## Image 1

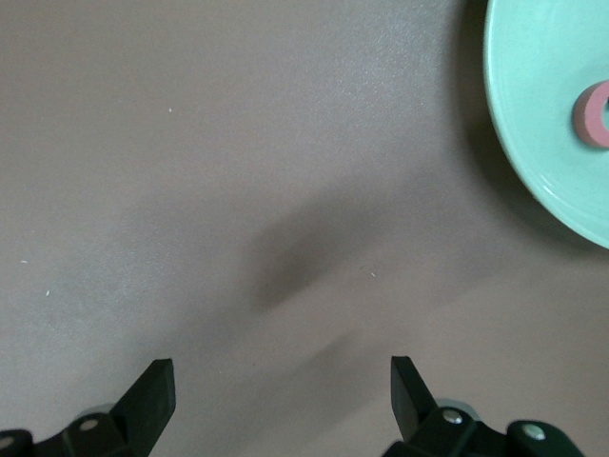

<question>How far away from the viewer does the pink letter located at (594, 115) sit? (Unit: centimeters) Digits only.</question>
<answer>17.1</answer>
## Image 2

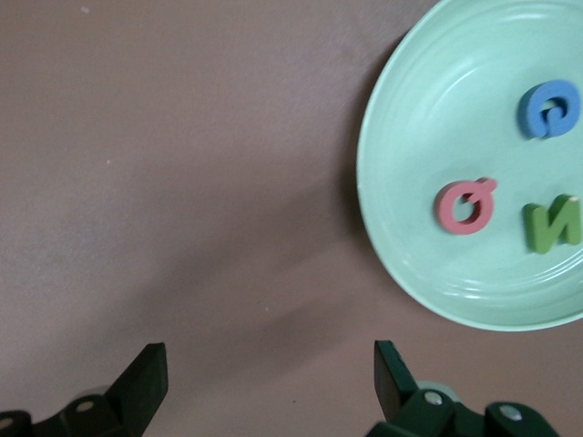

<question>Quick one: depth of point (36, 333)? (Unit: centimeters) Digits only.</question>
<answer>22.9</answer>
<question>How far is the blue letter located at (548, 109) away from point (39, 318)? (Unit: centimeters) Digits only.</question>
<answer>33.7</answer>
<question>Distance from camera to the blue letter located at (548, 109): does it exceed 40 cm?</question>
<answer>No.</answer>
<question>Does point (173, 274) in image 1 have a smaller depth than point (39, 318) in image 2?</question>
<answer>Yes.</answer>
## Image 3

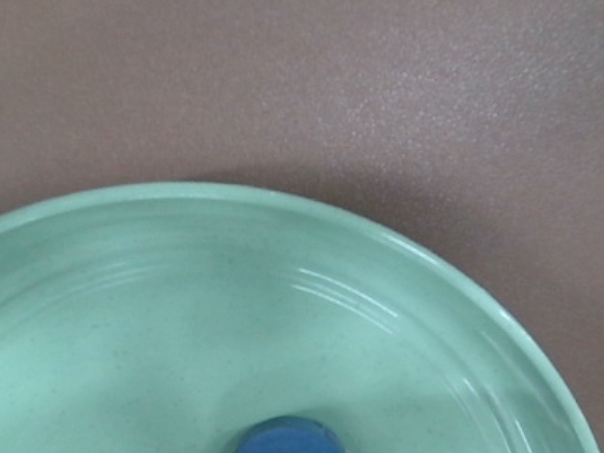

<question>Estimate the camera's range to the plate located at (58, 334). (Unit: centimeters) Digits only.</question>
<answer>14.8</answer>
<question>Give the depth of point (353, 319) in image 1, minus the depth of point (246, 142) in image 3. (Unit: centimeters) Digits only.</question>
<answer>5.1</answer>
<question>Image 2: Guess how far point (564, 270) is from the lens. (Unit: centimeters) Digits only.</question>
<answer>22.0</answer>
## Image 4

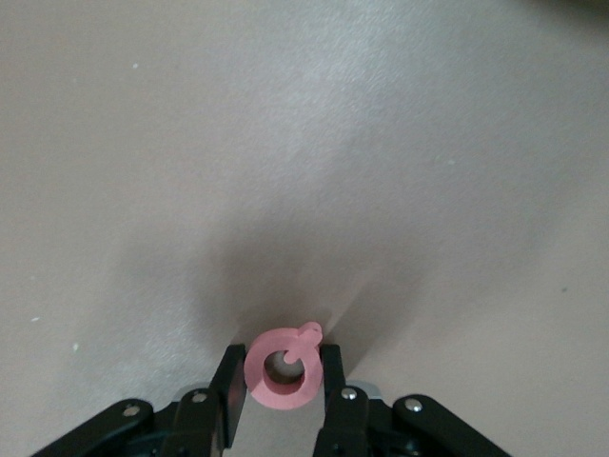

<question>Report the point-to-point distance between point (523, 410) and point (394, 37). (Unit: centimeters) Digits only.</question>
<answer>16.9</answer>
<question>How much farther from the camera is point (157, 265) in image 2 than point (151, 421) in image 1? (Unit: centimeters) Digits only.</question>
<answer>9.5</answer>
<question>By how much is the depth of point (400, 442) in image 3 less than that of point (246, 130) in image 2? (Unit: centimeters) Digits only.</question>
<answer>5.5</answer>
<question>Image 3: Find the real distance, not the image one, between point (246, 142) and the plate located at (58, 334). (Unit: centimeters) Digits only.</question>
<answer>6.5</answer>
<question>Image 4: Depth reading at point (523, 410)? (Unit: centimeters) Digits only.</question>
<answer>16.1</answer>
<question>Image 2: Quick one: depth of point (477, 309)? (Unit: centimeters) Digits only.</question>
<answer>21.4</answer>
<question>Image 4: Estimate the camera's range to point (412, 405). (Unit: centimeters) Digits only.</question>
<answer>10.7</answer>
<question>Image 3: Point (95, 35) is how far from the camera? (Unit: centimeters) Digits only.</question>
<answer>14.9</answer>
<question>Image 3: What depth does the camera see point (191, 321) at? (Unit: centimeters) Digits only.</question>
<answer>14.8</answer>
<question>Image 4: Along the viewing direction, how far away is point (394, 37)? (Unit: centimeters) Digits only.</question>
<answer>14.6</answer>
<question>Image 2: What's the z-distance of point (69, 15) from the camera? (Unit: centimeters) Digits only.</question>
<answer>18.9</answer>
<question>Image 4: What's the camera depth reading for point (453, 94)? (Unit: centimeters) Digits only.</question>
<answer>14.8</answer>
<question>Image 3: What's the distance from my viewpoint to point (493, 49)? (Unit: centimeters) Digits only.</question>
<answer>14.8</answer>
